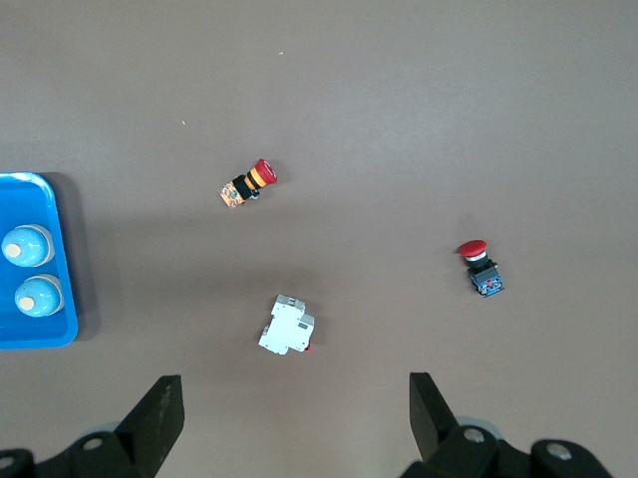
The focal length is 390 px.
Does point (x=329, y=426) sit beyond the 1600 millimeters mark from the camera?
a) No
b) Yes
a

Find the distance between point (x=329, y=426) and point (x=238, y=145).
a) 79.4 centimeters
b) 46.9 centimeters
b

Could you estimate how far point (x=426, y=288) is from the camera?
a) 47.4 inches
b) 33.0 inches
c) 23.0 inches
c

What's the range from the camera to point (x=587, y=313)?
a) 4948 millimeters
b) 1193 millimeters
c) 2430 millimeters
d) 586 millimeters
d

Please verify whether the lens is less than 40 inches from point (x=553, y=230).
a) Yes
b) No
a

